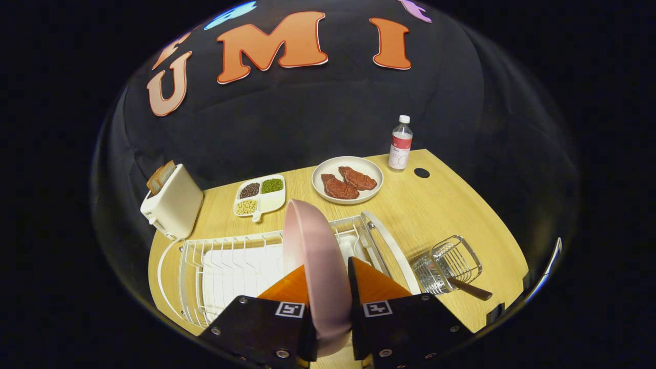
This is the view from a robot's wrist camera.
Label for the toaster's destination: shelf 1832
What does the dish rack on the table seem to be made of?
The dish rack seems to be made of white-coated metal wire.

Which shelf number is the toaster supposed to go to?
Shelf 1832

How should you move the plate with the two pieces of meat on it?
Keep it level and move slowly.

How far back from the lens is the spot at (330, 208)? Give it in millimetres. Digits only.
390

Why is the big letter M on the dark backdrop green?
The letter M isn't green; it's orange.

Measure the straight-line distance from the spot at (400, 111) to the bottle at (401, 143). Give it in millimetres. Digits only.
201

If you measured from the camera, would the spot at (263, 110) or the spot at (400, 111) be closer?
spot at (263, 110)

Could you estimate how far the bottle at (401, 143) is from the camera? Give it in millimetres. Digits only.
413

